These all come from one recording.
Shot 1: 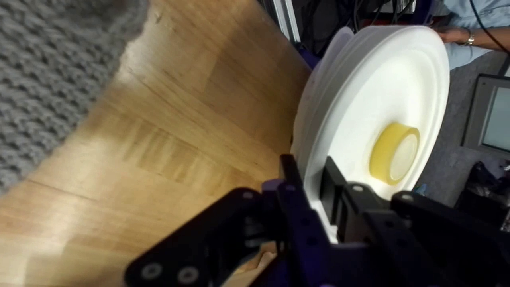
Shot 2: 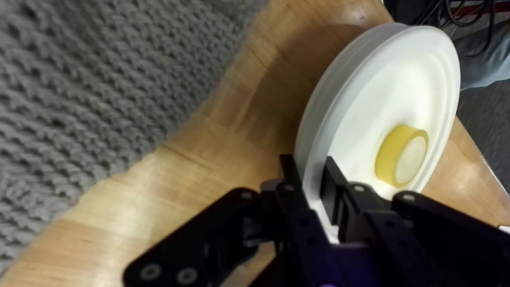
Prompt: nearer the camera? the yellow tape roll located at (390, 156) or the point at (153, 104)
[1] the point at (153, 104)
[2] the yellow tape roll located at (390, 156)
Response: 1

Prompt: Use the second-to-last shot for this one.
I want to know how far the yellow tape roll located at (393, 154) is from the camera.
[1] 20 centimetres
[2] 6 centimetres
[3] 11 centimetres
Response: 1

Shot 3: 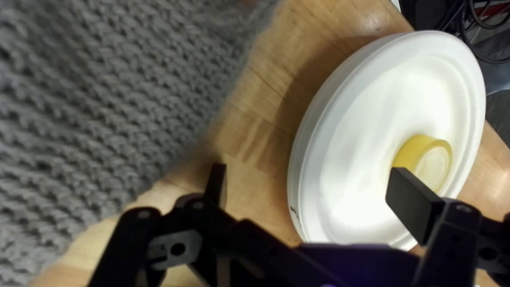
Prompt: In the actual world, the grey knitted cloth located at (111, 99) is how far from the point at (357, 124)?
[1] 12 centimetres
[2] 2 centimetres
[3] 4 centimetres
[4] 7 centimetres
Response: 1

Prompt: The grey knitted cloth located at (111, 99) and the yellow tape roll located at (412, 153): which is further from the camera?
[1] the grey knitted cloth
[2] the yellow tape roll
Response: 2

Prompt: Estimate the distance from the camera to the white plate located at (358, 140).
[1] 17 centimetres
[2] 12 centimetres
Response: 1

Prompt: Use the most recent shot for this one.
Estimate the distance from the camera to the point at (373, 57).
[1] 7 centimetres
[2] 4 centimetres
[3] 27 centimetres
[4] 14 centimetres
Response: 4

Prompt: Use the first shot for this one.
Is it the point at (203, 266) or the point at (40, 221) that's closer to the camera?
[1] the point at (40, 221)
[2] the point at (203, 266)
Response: 2

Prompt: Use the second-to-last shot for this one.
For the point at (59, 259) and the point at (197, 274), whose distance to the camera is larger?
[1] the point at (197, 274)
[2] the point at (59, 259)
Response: 2

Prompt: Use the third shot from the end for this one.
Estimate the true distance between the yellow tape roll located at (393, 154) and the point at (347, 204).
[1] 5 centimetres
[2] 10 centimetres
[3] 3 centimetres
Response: 2

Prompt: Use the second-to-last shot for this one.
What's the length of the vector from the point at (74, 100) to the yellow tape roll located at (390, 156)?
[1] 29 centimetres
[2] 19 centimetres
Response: 2

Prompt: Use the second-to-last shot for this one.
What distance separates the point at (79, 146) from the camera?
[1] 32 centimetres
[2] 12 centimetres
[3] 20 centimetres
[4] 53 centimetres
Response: 2

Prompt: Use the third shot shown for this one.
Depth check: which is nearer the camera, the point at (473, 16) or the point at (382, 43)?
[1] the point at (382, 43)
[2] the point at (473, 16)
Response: 1

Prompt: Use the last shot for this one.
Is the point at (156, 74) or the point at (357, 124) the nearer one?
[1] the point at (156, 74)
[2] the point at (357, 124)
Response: 1

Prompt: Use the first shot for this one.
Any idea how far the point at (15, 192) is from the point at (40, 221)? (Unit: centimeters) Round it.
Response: 2 centimetres

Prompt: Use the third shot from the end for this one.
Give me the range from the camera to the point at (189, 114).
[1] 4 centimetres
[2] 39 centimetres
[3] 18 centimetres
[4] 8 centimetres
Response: 3

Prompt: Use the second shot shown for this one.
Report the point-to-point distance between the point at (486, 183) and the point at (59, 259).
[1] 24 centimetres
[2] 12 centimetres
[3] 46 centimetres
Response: 3

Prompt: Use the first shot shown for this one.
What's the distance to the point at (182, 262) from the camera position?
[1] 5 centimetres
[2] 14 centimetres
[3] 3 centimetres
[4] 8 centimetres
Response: 4

